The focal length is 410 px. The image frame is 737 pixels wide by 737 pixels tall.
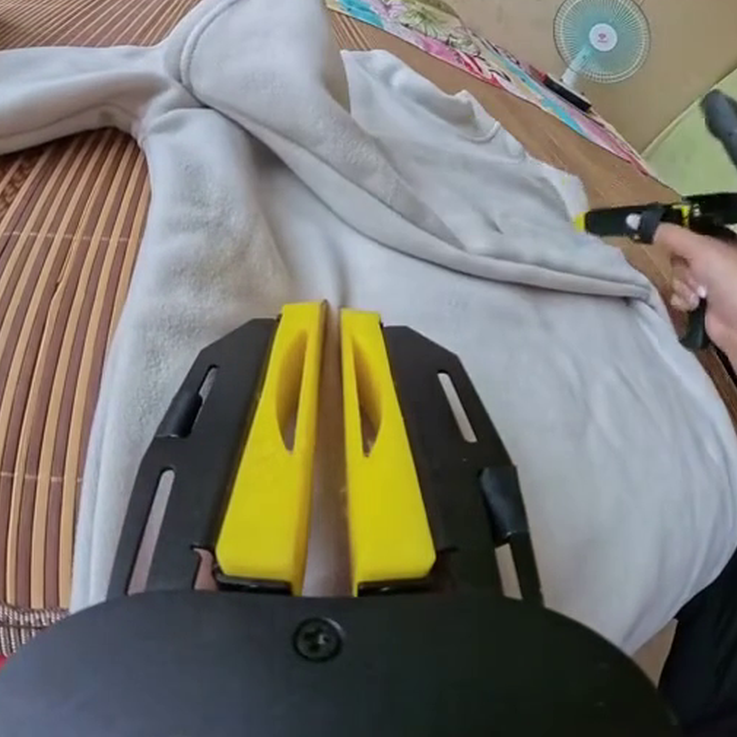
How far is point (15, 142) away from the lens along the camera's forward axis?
6.91 inches

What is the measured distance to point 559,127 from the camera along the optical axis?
1.004 m

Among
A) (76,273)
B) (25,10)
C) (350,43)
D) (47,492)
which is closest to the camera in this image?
(47,492)

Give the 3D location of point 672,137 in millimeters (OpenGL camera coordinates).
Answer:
(2195, 1534, -2171)

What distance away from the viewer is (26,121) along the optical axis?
0.567 ft

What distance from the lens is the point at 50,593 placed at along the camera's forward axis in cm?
10.2

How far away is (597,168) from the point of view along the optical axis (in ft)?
2.934

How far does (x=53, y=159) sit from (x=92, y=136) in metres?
0.040

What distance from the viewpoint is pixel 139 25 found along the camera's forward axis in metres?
0.352

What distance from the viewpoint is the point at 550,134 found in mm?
866

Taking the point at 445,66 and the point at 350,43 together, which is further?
the point at 445,66

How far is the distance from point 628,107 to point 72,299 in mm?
3059

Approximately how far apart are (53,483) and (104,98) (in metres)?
0.243

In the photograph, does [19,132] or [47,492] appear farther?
[19,132]

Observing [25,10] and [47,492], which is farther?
[25,10]

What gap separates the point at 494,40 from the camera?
5.298ft

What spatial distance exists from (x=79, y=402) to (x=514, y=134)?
0.830 m

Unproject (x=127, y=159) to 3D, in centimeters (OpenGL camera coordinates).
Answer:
(-16.2, 13.8, -22.4)

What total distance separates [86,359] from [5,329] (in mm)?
44

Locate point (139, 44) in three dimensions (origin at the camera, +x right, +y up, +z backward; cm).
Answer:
(-25.4, 35.7, -32.3)

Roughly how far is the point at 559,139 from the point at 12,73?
3.627ft

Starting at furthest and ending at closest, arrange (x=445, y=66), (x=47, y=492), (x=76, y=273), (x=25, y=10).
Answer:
(x=445, y=66) → (x=25, y=10) → (x=76, y=273) → (x=47, y=492)

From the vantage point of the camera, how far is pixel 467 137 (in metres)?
0.475
